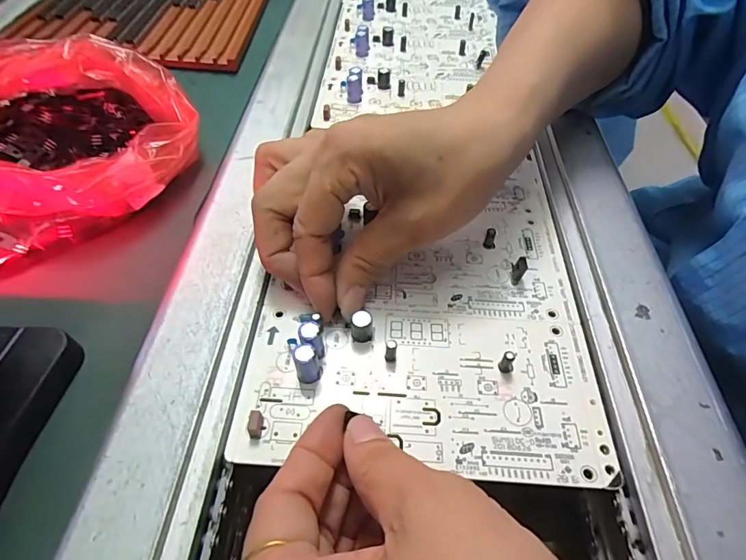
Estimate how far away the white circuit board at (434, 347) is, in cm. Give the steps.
Edges: (224, 448), (615, 448)
True size ≈ 20.0 cm
Size in the image = 615 − 224 = 391 px
Focal length ≈ 450 px
Distance from the camera = focal length × true size ÷ size in the image = 450 × 20.0 ÷ 391 = 23.0 cm
